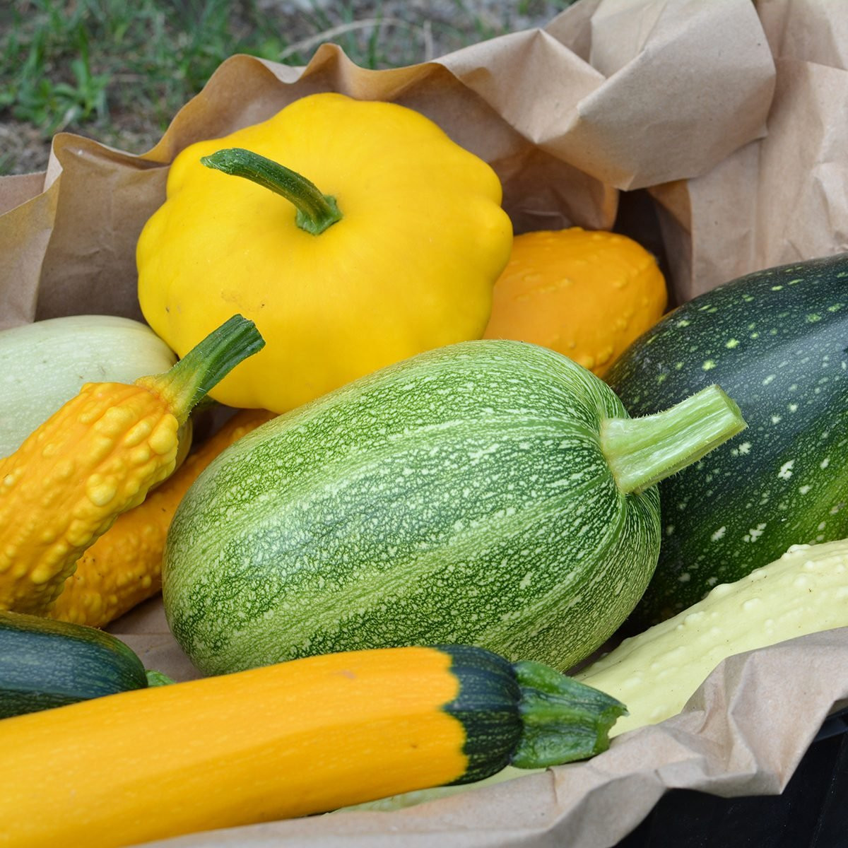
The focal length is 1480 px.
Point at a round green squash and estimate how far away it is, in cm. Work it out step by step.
Pixel: (430, 514)
Edge pixels: (162, 577), (739, 425)
Span in pixels = √((739 − 162)² + (577 − 425)²) = 597 px
True span ≈ 18.2 cm
Distance = focal length × true span / span in pixels = 1480 × 18.2 / 597 = 45.1 cm
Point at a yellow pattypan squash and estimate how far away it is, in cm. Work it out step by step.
Pixel: (325, 246)
Edge pixels: (139, 281), (503, 210)
Span in pixels = √((503 − 139)² + (281 − 210)²) = 371 px
True span ≈ 13.2 cm
Distance = focal length × true span / span in pixels = 1480 × 13.2 / 371 = 52.7 cm
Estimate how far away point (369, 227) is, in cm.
51.9
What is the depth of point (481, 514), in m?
0.441
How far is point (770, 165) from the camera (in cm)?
57.9
